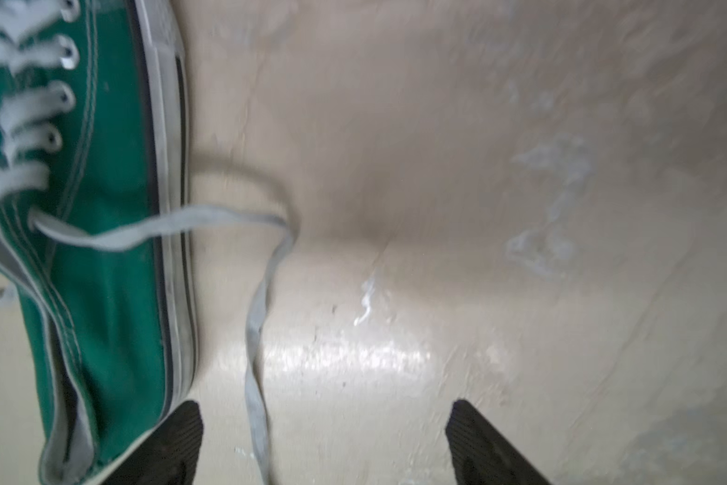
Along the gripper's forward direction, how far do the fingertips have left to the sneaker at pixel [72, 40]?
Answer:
I'd say 8.9 cm.
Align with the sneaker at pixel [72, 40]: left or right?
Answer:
left
